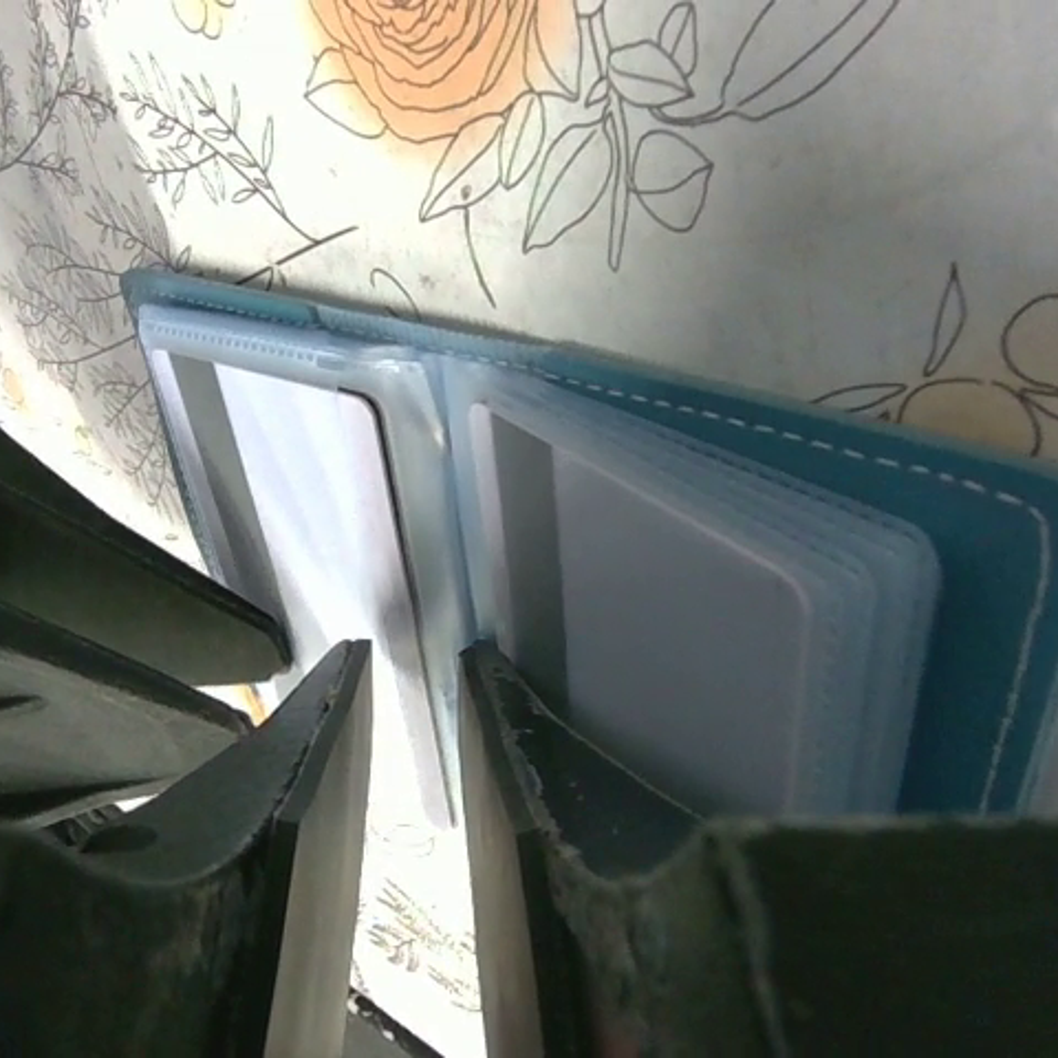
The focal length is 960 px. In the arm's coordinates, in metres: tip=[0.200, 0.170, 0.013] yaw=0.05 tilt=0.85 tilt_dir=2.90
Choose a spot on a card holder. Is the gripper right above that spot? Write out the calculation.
Card holder: at (1003, 516)
Going straight down, the gripper lands at: (423, 650)
Error right in the image ≈ 0.065 m
Error up in the image ≈ 0.057 m
Image right, in the arm's axes = (cos(yaw), sin(yaw)) = (cos(0.05), sin(0.05)) = (0.999, 0.050)
Image up, in the arm's axes = (-sin(yaw), cos(yaw)) = (-0.050, 0.999)
Move = error right × image right + error up × image up = 0.065 × (0.999, 0.050) + 0.057 × (-0.050, 0.999) = (0.062, 0.060) m
Goal = tip + move = (0.200, 0.170) + (0.062, 0.060) = (0.262, 0.230) m
Distance to move = √(0.062² + 0.060²) = 0.086 m
Lined up (within 0.02 m)? 0.086 ≥ 0.02, so no
